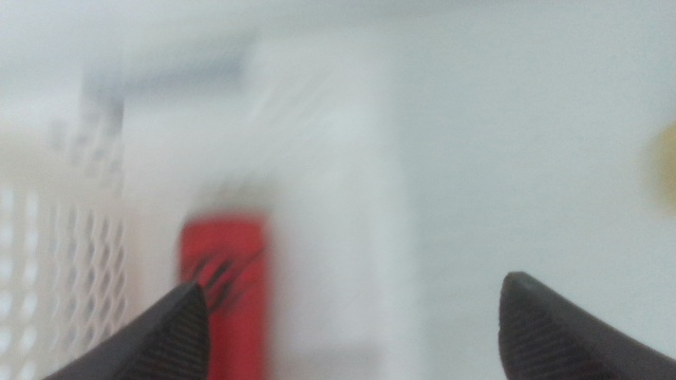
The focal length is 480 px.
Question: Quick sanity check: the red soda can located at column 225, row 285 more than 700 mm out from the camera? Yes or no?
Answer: no

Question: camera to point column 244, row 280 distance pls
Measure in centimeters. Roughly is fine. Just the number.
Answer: 27

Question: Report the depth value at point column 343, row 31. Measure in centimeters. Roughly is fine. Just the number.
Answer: 36

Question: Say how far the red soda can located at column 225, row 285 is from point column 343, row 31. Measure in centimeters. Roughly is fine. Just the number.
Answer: 21

